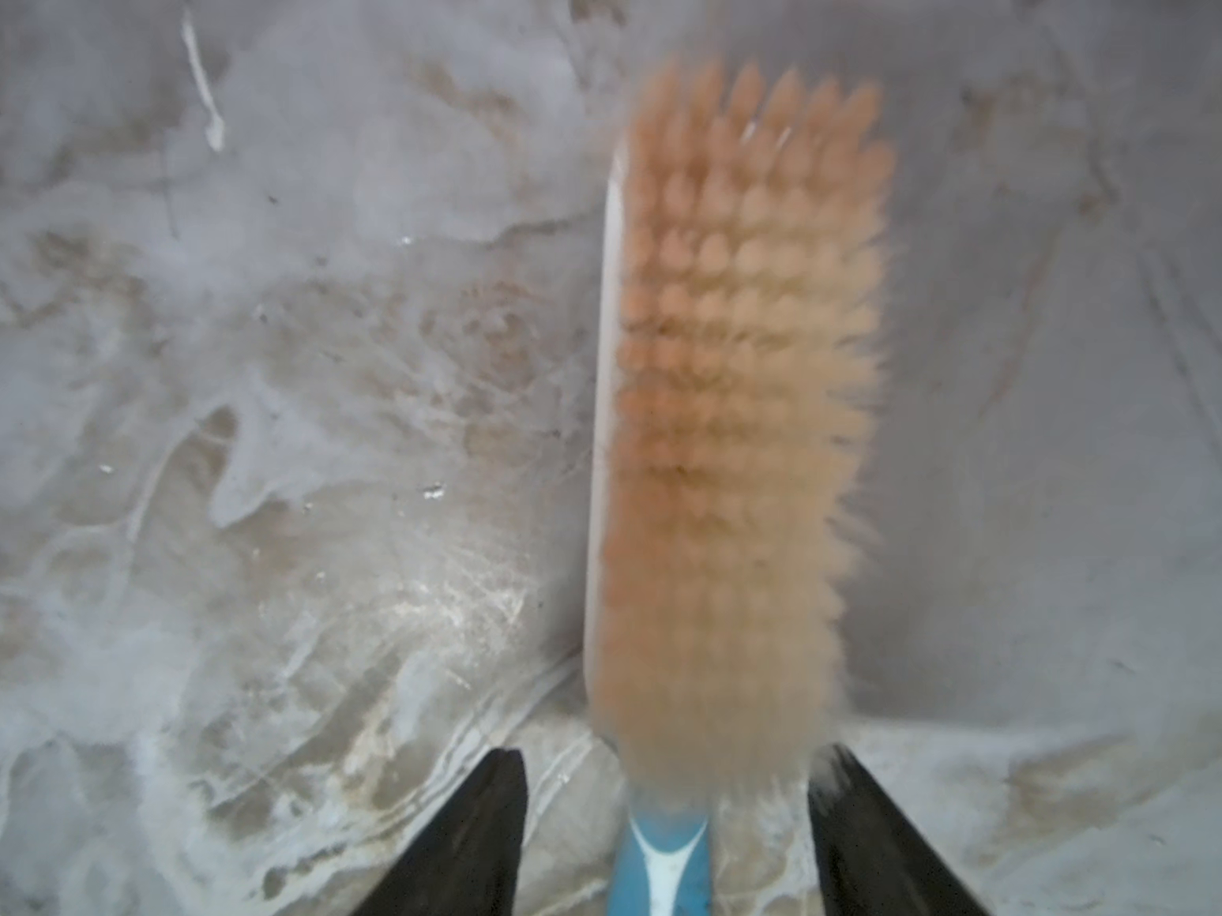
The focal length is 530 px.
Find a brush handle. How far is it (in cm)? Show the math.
Pixel: (662, 873)
Edge pixels: (613, 876), (710, 876)
Size in the image = 710 − 613 = 97 px
Real size ≈ 2.1 cm
Distance from the camera = focal length × real size ÷ size in the image = 530 × 2.1 ÷ 97 = 11.5 cm
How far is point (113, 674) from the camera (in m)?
0.106
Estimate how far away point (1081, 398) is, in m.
0.092
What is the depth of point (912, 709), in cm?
10.8
